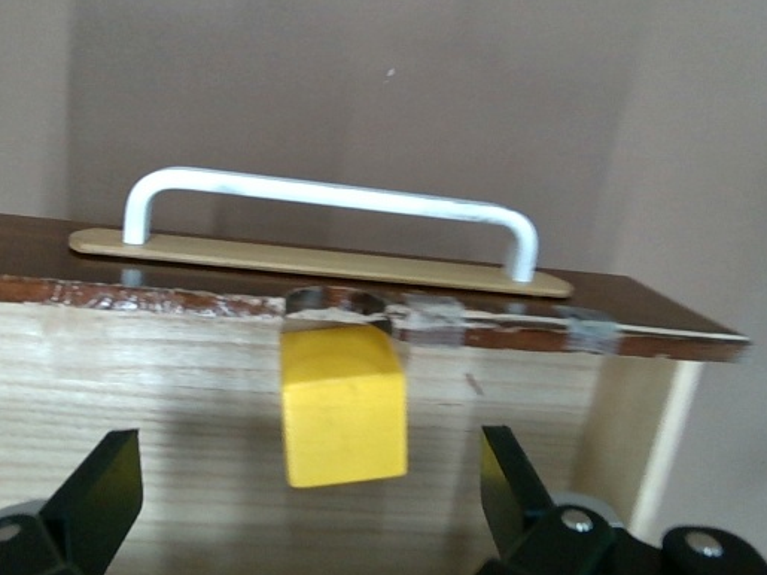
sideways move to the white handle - left: 54 millimetres
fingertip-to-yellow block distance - 59 millimetres
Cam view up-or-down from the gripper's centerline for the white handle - up
